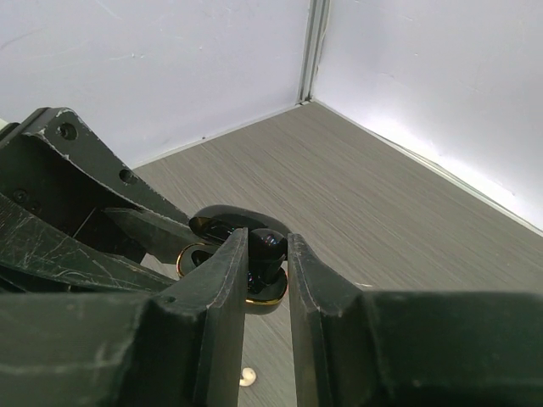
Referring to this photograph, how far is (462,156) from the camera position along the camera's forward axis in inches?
26.20

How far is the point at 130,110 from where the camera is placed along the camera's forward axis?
62.3 centimetres

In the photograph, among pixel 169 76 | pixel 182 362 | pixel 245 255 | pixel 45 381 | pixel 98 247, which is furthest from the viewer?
pixel 169 76

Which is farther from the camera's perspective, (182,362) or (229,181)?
(229,181)

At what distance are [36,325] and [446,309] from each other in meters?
0.040

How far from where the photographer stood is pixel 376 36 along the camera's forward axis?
2.301ft

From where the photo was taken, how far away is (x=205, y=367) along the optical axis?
63mm

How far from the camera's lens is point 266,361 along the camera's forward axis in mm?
387

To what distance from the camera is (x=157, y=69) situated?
1.995ft

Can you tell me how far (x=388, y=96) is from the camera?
0.739 metres

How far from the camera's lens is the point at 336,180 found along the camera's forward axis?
63.5 centimetres

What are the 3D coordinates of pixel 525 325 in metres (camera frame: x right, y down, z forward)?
(0.024, 0.012, 0.031)

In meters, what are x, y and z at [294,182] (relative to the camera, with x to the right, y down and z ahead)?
(0.041, -0.038, 0.619)

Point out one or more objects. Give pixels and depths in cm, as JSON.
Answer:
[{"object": "black earbud", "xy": [271, 246], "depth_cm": 14.5}, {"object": "case", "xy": [265, 297], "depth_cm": 15.3}]

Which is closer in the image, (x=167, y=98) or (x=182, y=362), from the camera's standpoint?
(x=182, y=362)

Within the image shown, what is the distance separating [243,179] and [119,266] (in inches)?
18.69

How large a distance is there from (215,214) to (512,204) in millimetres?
670

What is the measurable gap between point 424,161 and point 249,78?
43.0 centimetres
